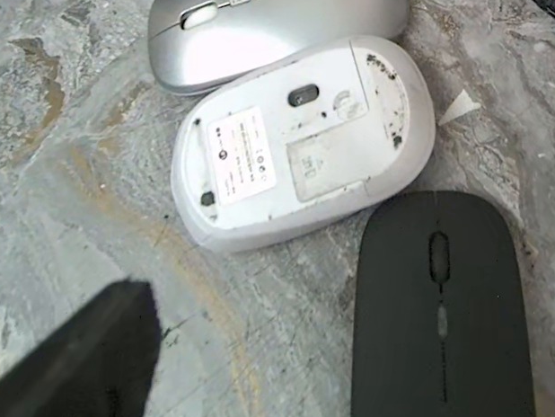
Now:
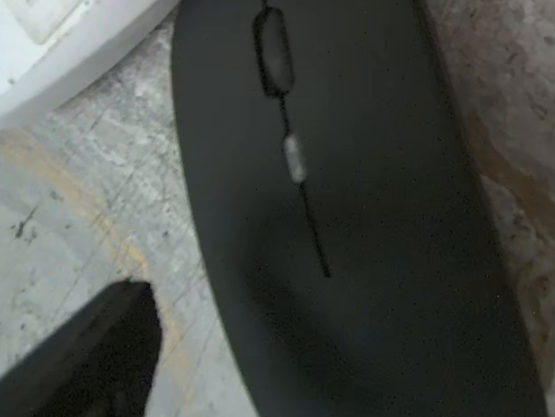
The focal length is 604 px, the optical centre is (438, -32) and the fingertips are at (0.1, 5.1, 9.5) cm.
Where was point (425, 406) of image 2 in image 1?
out of view
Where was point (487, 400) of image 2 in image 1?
out of view
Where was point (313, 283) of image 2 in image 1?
[429, 408]
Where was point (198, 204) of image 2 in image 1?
[362, 335]
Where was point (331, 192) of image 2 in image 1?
[458, 350]
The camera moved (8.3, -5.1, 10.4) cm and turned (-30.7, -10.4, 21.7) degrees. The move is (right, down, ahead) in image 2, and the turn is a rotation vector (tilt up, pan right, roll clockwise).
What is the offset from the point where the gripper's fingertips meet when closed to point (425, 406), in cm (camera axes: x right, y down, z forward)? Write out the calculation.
Match in image 1: out of view, so can't triangulate
Depth ≈ 11.2 cm
Right of the camera ≈ -0.2 cm
Down from the camera ≈ 7.6 cm
From the fingertips = (right, down, depth) - fingertips = (-0.2, 7.6, 11.2) - (0.1, 5.1, 9.5) = (-0.3, 2.5, 1.7) cm
Would the fingertips close on that exact spot? no
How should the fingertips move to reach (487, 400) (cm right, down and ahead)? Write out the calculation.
Match in image 1: out of view, so can't triangulate
Depth ≈ 11.1 cm
Right of the camera ≈ 0.9 cm
Down from the camera ≈ 7.4 cm
From the fingertips = (right, down, depth) - fingertips = (0.9, 7.4, 11.1) - (0.1, 5.1, 9.5) = (0.8, 2.3, 1.6) cm
Would the fingertips close on that exact spot? no
